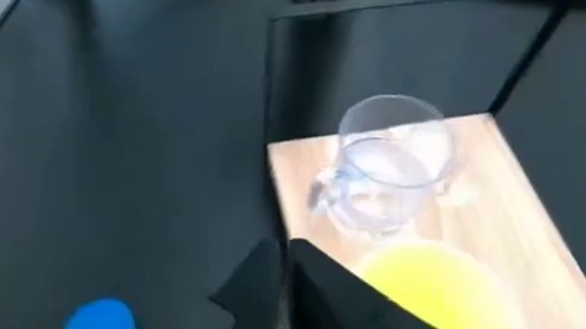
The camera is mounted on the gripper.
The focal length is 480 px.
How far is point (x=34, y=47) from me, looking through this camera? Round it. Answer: approx. 50cm
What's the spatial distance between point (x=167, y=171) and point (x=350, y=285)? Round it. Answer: approx. 37cm
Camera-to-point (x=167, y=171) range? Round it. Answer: approx. 43cm
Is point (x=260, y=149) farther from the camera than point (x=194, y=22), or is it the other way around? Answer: point (x=194, y=22)
